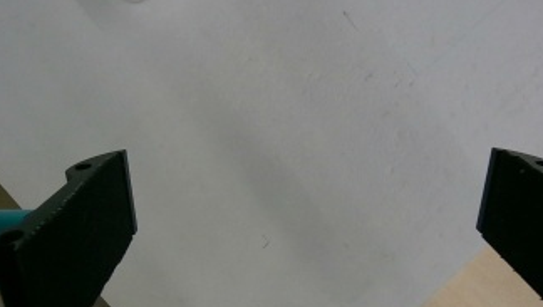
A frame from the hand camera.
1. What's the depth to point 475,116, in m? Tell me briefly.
Looks like 0.247 metres.
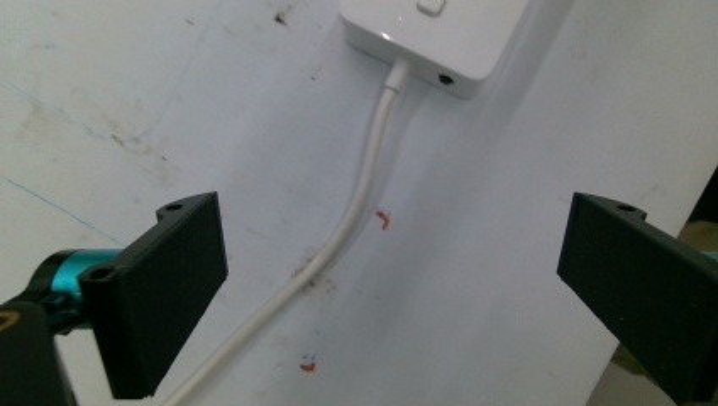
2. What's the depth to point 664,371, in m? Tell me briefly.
Looks like 0.070 metres.
